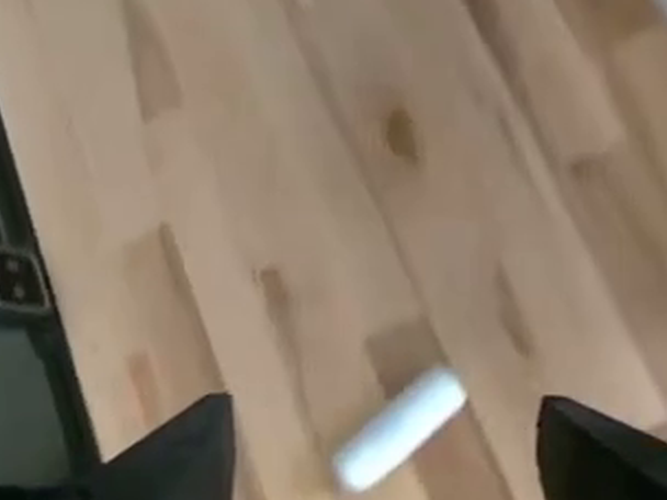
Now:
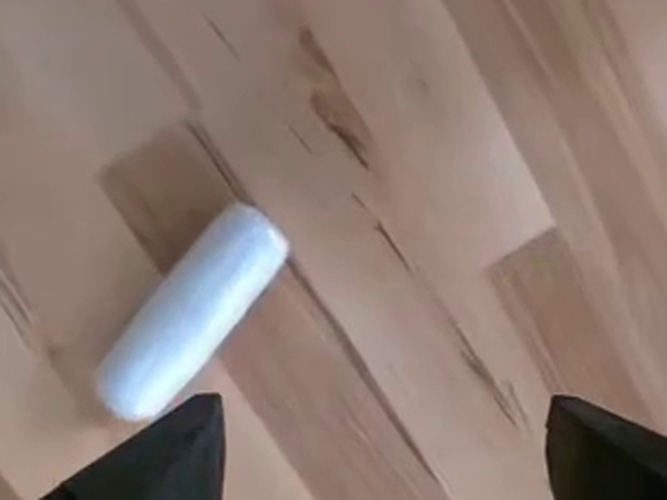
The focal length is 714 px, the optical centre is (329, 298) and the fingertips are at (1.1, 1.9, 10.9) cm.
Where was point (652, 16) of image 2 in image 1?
out of view
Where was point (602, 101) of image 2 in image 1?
out of view
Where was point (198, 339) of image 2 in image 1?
[399, 446]
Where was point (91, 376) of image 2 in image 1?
[332, 458]
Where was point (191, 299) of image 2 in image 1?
[399, 419]
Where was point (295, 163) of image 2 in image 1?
[480, 348]
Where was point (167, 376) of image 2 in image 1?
[377, 467]
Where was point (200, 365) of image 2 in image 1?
[397, 464]
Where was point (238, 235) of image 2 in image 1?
[434, 384]
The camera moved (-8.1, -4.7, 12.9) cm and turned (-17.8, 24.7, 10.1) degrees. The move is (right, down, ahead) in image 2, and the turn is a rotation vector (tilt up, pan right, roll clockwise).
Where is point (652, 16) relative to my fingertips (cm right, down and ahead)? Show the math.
Match in image 1: out of view, so can't triangulate
Estimated depth ≈ 25.7 cm
Right of the camera ≈ 11.7 cm
Down from the camera ≈ -10.3 cm
From the fingertips = (right, down, depth) - fingertips = (11.7, -10.3, 25.7) - (1.1, 1.9, 10.9) = (10.6, -12.2, 14.8) cm
Between the fingers? no
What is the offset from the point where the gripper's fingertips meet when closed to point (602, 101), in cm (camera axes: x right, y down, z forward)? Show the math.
Match in image 1: out of view, so can't triangulate
Estimated depth ≈ 26.1 cm
Right of the camera = (x - centre x) · depth / focal length = (602 - 329) · 26.1 / 714 = 10.0 cm
Down from the camera = (y - centre y) · depth / focal length = (101 - 298) · 26.1 / 714 = -7.2 cm
From the fingertips = (right, down, depth) - fingertips = (10.0, -7.2, 26.1) - (1.1, 1.9, 10.9) = (8.9, -9.1, 15.2) cm
Between the fingers? no
